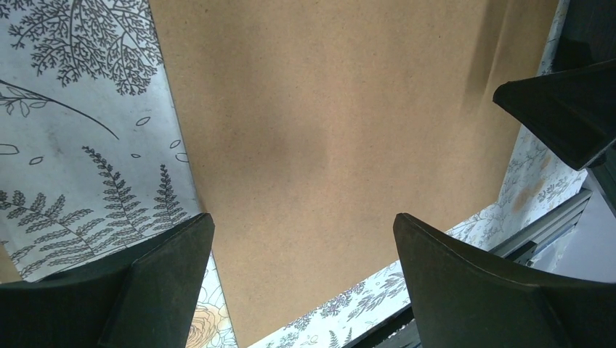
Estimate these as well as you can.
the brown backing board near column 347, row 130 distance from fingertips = 61 millimetres.
